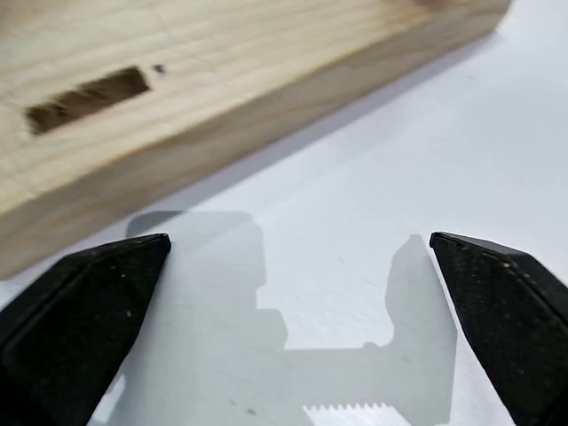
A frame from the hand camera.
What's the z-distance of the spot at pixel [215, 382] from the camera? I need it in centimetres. about 8.6 cm
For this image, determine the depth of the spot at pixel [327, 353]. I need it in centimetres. about 9.1 cm
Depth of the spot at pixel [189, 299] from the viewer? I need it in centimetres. about 9.5 cm
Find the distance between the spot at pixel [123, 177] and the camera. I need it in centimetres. about 8.7 cm
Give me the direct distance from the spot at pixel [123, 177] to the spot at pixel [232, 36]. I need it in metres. about 0.066 m
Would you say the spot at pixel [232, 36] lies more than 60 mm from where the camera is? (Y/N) Y
